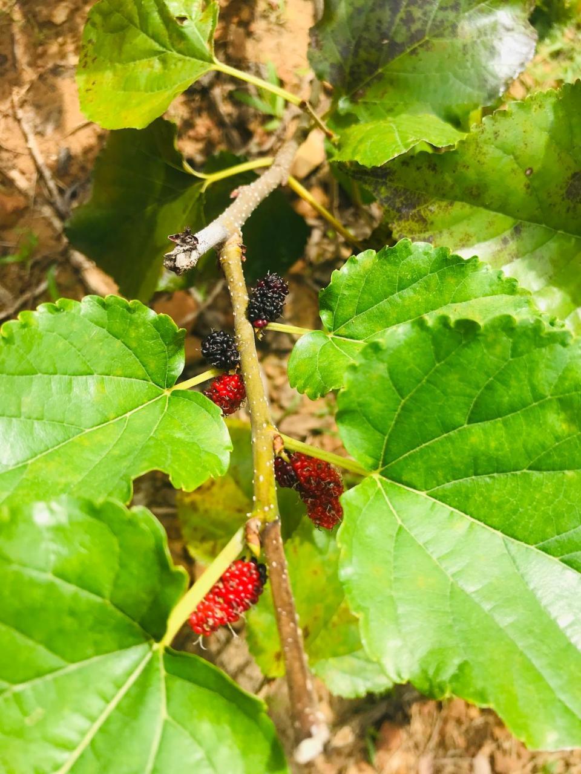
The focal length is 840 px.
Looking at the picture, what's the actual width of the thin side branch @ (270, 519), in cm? Best guess: 0.5 cm.
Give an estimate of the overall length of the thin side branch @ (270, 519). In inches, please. Around 4.3 in, longest side.
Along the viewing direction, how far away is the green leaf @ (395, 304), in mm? Close to 214 mm.
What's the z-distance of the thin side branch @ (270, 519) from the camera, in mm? I'd estimate 173 mm.
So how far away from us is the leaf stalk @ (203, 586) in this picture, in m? The camera is 0.161 m from the leaf stalk @ (203, 586).
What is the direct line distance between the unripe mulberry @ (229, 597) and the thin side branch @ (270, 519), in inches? 0.7 in
